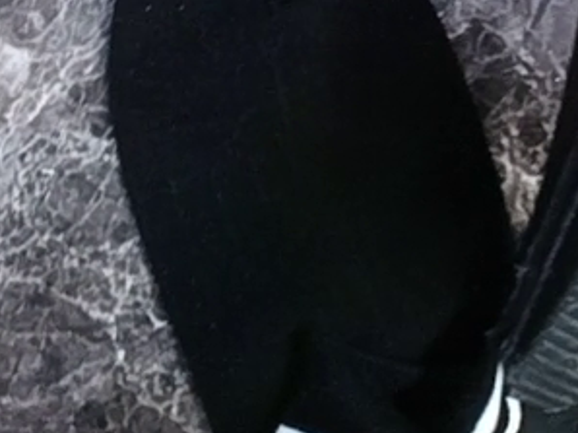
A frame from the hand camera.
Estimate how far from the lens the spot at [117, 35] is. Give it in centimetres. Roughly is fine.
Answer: 13
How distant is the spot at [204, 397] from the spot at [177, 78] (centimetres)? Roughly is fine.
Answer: 6
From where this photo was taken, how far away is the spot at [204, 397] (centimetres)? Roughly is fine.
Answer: 12
